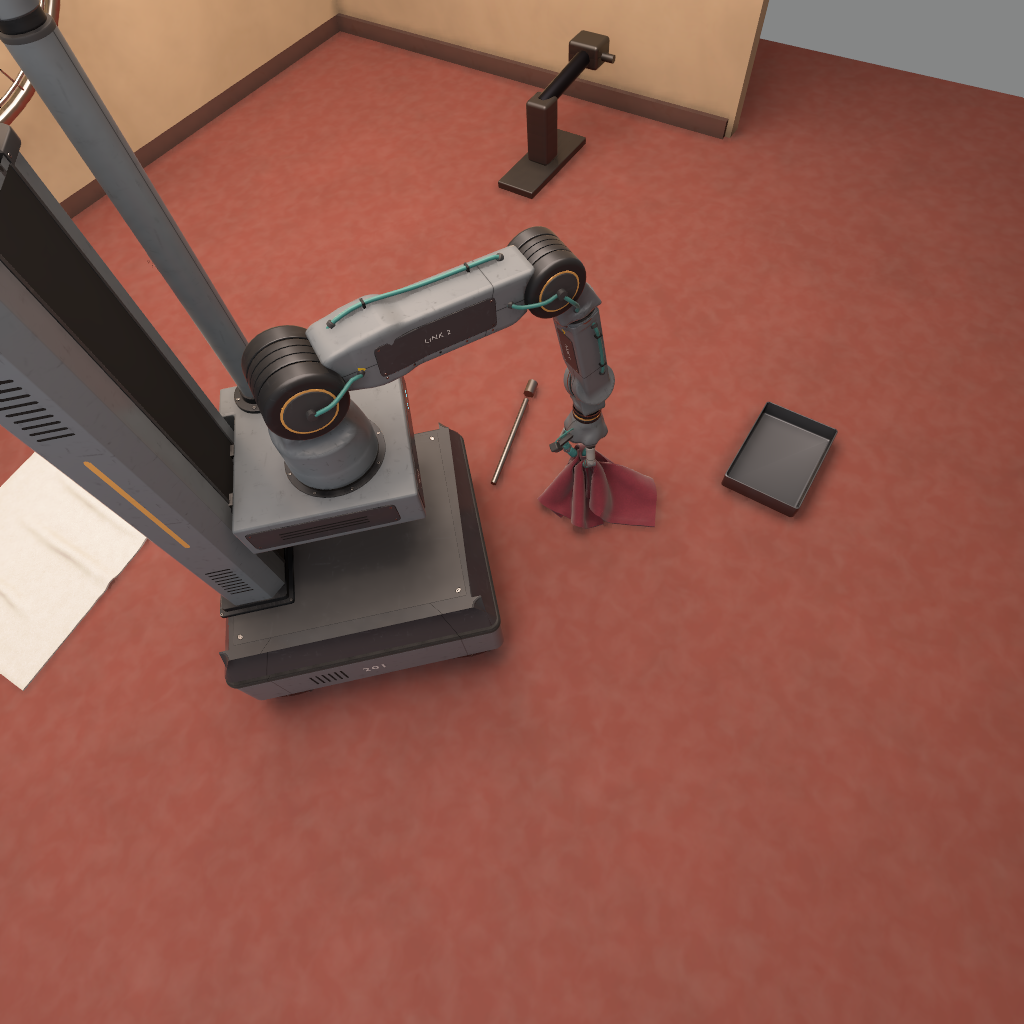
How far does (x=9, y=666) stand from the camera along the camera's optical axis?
4.528 ft

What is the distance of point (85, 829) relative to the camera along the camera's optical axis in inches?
47.65

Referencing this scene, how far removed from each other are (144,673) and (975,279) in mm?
2406

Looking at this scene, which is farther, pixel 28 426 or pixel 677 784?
pixel 677 784

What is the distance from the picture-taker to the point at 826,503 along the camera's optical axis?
1451 mm

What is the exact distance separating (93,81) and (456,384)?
1.68 meters

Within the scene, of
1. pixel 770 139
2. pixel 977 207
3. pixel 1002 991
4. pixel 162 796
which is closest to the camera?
pixel 1002 991

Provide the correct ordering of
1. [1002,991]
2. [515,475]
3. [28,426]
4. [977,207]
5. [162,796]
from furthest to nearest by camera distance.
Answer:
[977,207] > [515,475] > [162,796] > [1002,991] > [28,426]

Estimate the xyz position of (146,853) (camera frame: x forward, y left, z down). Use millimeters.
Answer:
(1183, 702, 656)

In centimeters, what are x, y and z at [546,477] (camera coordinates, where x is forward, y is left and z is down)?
(153.5, -8.6, -8.6)

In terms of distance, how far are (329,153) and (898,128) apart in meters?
2.02

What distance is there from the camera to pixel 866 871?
1.09 m

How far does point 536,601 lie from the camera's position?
4.525ft

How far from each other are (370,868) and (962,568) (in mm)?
1381

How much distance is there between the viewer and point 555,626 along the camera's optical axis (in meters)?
1.35

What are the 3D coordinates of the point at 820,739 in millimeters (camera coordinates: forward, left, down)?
(1204, -604, 445)

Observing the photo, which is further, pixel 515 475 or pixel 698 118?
pixel 698 118

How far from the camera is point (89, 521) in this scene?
5.093 feet

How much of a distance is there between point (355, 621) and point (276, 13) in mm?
2648

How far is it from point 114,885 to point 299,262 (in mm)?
1724

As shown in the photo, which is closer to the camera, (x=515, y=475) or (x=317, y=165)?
(x=515, y=475)

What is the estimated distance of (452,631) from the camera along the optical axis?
3.783 feet

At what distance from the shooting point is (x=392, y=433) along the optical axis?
1.01 m
